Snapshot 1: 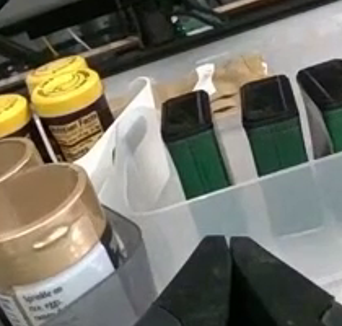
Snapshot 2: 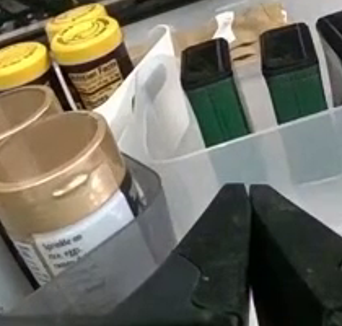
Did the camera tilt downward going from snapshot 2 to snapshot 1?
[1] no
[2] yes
[1] no
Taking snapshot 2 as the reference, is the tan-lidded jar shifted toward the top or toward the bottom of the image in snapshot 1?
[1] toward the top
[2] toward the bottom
[2] toward the bottom
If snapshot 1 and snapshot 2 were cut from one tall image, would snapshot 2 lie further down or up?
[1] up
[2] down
[2] down
